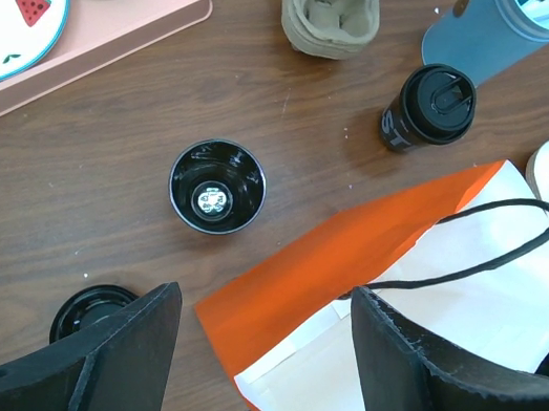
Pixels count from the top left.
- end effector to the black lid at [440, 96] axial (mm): 311
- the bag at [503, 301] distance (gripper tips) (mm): 178
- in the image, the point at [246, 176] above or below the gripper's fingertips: above
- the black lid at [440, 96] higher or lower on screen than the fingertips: higher
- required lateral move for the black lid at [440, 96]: right
